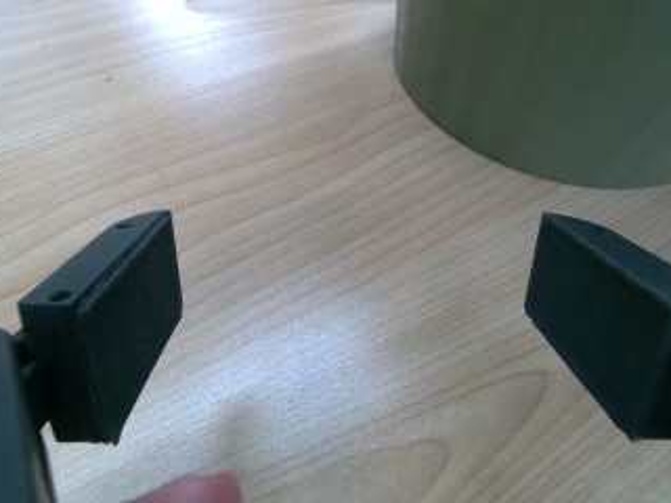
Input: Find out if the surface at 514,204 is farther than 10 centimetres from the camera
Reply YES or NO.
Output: YES.
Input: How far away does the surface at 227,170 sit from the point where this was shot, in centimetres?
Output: 18.4 centimetres.
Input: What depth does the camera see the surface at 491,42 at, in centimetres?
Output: 15.8 centimetres.
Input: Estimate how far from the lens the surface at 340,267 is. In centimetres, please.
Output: 16.1 centimetres.
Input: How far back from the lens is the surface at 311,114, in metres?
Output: 0.204 metres.
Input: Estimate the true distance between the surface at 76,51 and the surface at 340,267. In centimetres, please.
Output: 18.0 centimetres.
